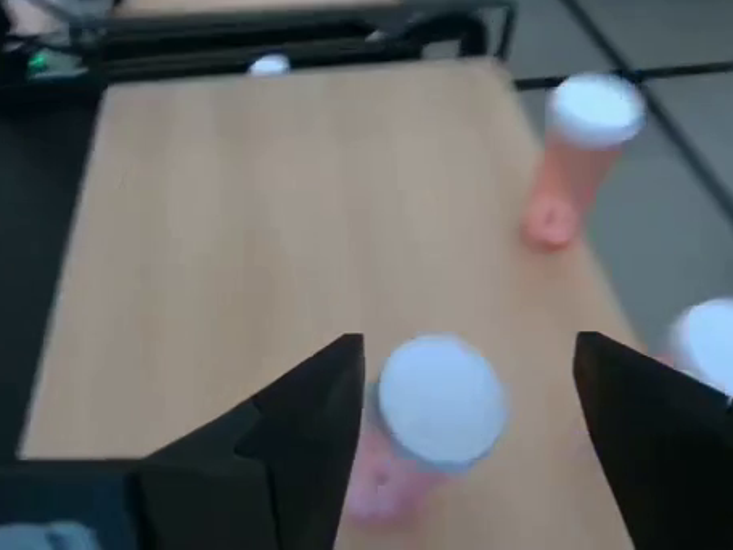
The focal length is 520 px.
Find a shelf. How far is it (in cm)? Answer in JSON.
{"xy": [257, 227], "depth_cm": 20.3}
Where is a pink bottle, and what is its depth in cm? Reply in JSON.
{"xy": [433, 422], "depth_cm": 10.0}
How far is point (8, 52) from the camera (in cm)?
44.0
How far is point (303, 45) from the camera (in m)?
0.515
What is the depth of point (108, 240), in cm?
19.6
